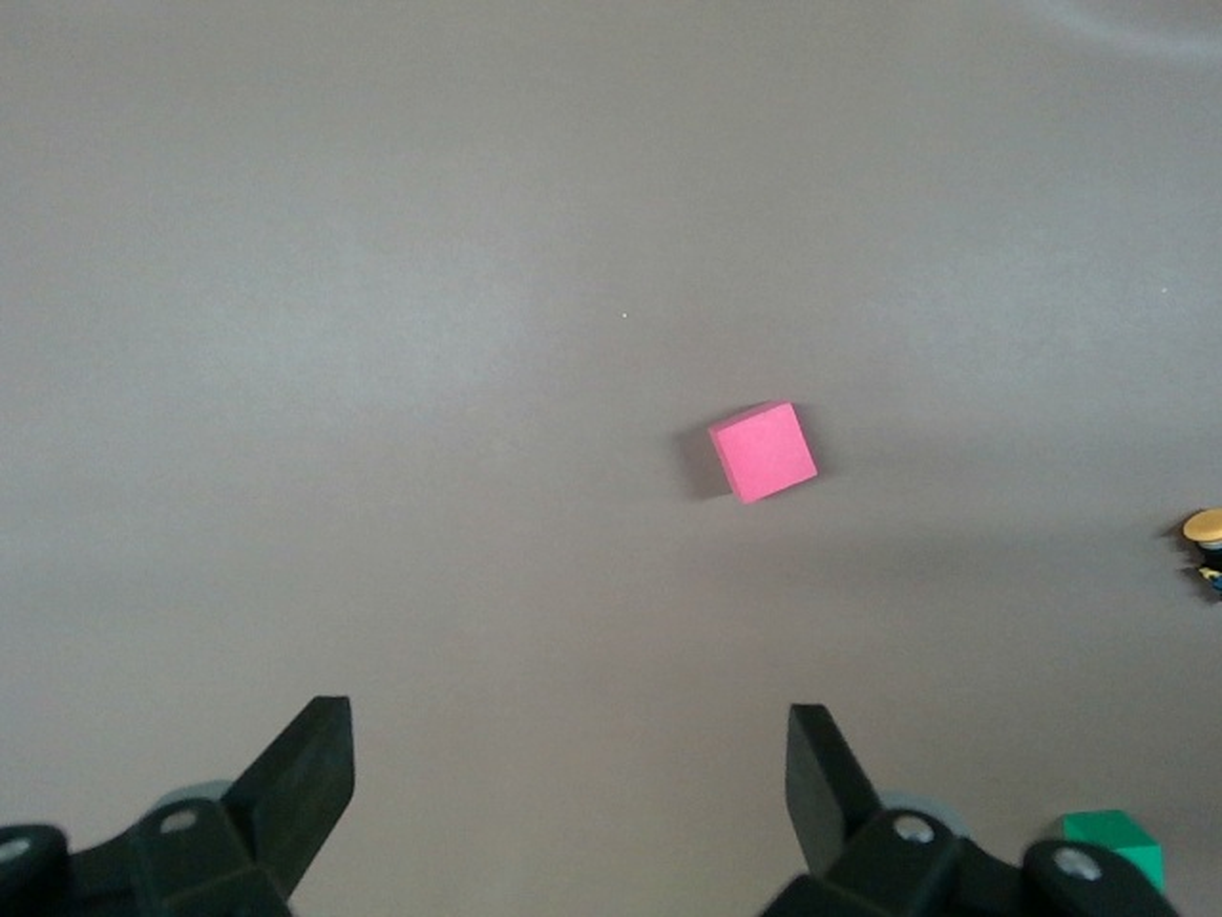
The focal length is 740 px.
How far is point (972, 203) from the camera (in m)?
0.585
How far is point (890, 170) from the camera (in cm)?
58.4
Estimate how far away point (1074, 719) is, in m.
0.631
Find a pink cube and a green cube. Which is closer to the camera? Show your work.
Pink cube: at (760, 444), depth ≈ 55.5 cm
Green cube: at (1110, 830), depth ≈ 61.6 cm
Comparison: 55.5 < 61.6
Closer: pink cube
